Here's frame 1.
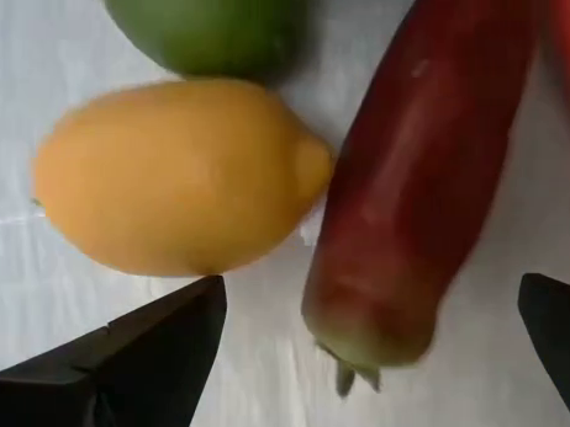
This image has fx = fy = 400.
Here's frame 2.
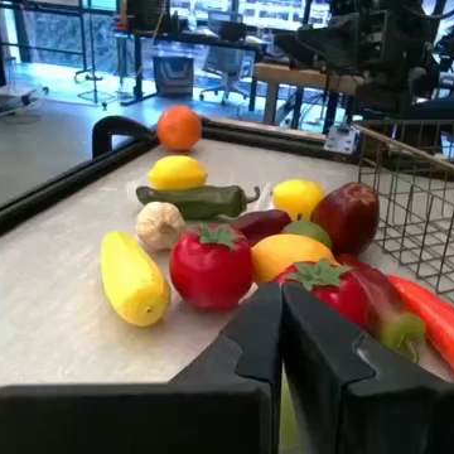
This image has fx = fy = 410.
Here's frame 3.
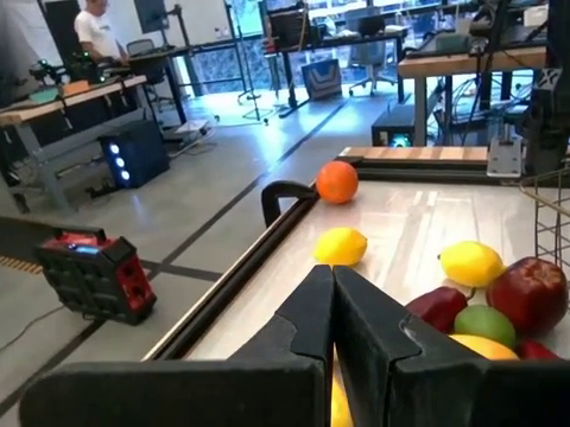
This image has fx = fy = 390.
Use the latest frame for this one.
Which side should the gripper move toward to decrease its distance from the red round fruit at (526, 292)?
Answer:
right
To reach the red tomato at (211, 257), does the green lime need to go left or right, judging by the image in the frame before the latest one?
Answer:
left
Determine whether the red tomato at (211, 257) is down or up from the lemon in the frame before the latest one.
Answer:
down
